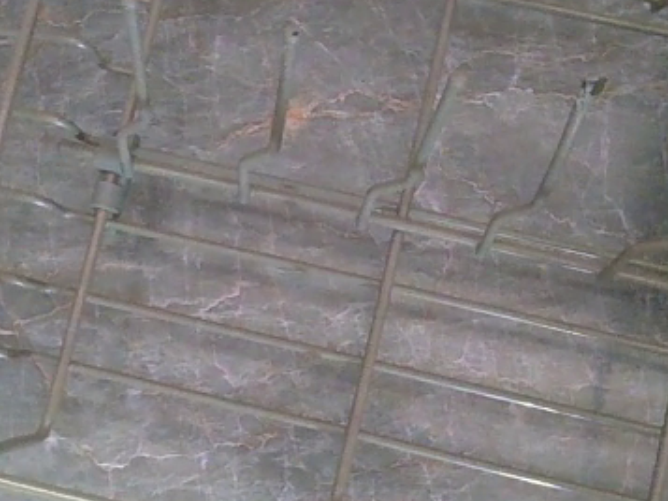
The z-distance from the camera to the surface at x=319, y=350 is 29.3 cm.
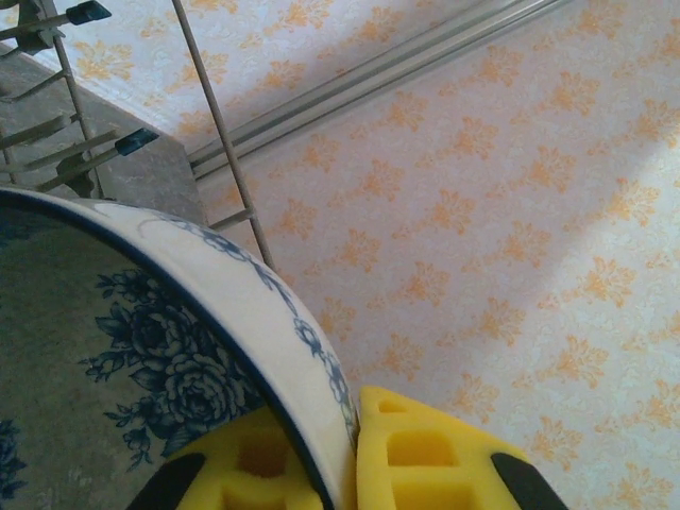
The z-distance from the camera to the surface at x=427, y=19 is 49.4 cm.
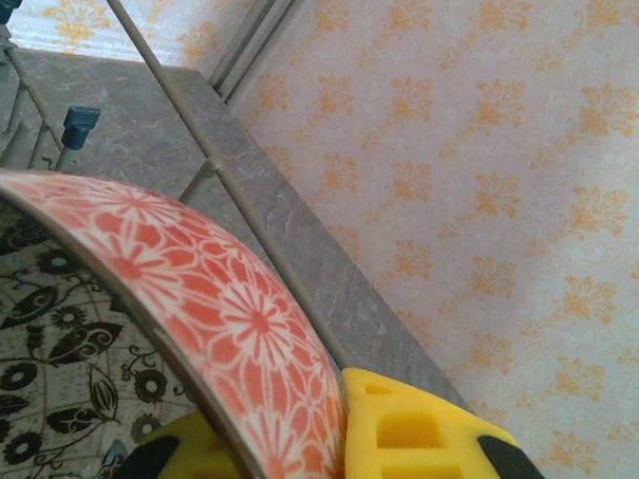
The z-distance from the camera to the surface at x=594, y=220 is 40.4 cm.
